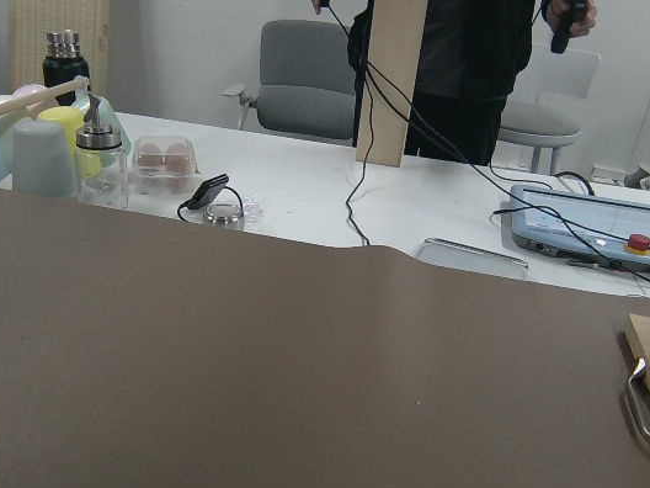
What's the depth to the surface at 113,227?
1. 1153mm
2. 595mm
2
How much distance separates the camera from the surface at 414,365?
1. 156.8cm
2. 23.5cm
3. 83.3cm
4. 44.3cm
4
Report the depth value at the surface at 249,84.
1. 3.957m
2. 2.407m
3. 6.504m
2
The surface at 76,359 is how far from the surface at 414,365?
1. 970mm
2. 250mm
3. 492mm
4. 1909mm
2
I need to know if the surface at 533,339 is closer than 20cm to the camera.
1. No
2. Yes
1
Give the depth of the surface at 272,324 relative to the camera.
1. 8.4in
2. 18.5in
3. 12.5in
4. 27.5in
2
